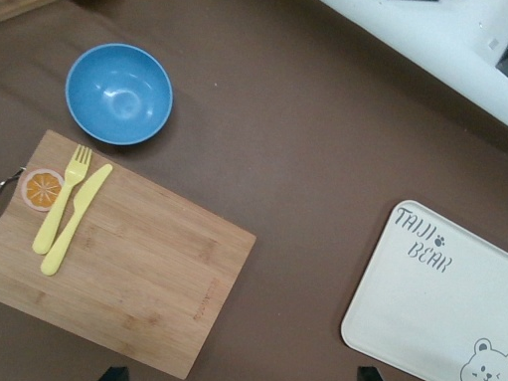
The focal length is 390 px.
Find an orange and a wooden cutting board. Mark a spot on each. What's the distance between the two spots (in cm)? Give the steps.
Orange: at (41, 187), depth: about 52.0 cm
Wooden cutting board: at (140, 286), depth: about 54.8 cm
Offset across the image: about 18.8 cm
Depth offset = 54.8 - 52.0 = 2.8 cm
Total distance = sqrt(offset across the image^2 + depth offset^2) = sqrt(18.8^2 + 2.8^2) = 19.0 cm
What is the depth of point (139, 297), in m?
0.55
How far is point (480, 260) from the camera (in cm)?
67.5
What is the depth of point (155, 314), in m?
0.55
